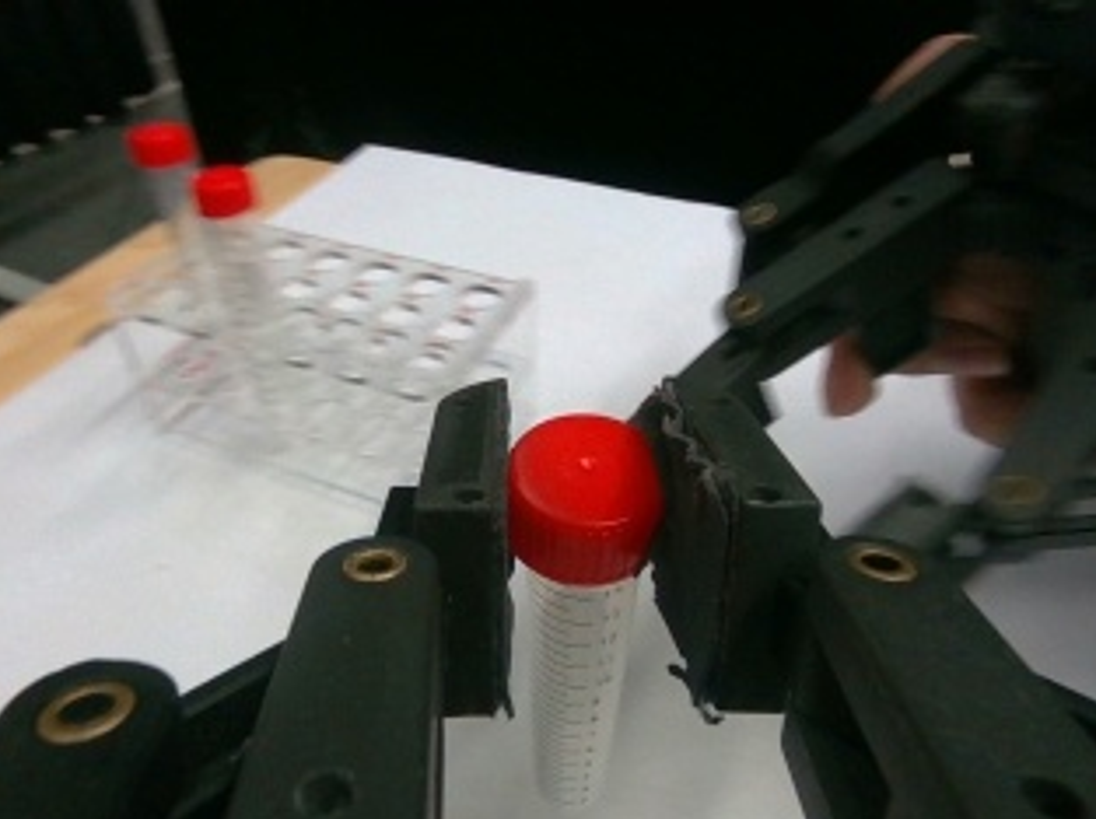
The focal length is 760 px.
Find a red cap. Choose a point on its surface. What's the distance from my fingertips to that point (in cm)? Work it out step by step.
Where the fingertips would meet: at (576, 471), depth ≈ 11.4 cm
Red cap: at (586, 484), depth ≈ 8.4 cm
Forward = object depth - fingertip depth = 8.4 - 11.4 = -3.0 cm
Right of the fingertips ≈ -0.1 cm
Down from the fingertips ≈ -0.1 cm
Straight-line distance = √(forward² + right² + down²) = √((-3.0)² + (-0.1)² + (-0.1)²) = 3.0 cm
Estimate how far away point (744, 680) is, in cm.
7.6
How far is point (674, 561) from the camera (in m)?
0.085
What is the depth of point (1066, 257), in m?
0.139
